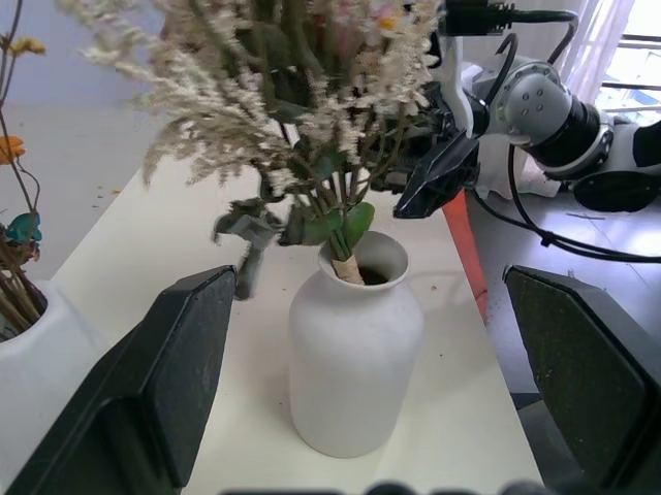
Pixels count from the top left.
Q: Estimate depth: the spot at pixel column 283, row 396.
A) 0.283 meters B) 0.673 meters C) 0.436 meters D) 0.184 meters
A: A
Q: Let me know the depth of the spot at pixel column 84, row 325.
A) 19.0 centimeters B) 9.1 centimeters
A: A
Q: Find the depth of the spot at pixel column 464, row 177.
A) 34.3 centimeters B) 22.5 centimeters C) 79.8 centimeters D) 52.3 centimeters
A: B
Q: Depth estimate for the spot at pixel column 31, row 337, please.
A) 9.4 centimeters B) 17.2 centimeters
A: B
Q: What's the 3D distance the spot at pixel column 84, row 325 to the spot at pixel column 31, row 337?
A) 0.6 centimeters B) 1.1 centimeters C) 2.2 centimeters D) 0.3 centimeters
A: C
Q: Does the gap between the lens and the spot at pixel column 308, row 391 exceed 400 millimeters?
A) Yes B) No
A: B
